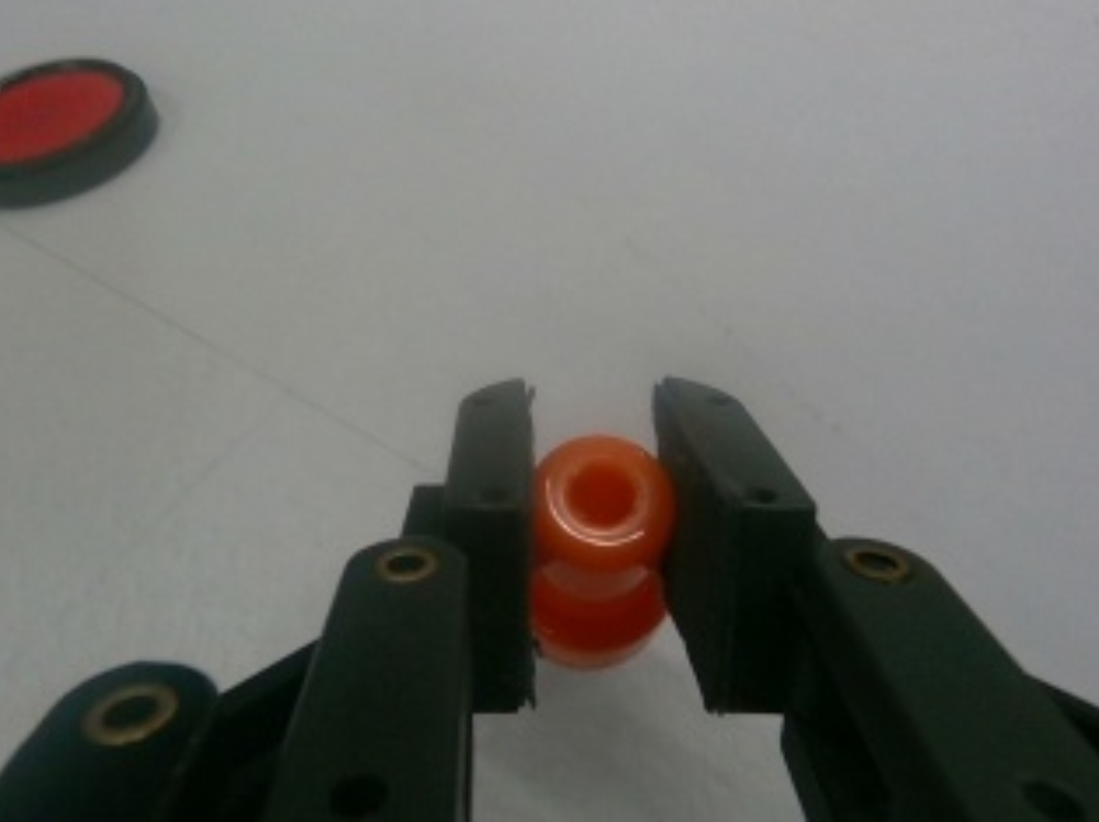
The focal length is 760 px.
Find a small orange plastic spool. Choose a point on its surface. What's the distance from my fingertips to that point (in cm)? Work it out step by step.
Where the fingertips would meet: at (587, 445), depth ≈ 11.2 cm
Small orange plastic spool: at (603, 491), depth ≈ 9.4 cm
Forward = object depth - fingertip depth = 9.4 - 11.2 = -1.8 cm
Right of the fingertips ≈ 0.1 cm
Down from the fingertips ≈ 0.5 cm
Distance = √(forward² + right² + down²) = √((-1.8)² + 0.1² + 0.5²) = 1.9 cm
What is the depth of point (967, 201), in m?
0.206
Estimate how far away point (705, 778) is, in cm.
12.7
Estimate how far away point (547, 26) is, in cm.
28.3
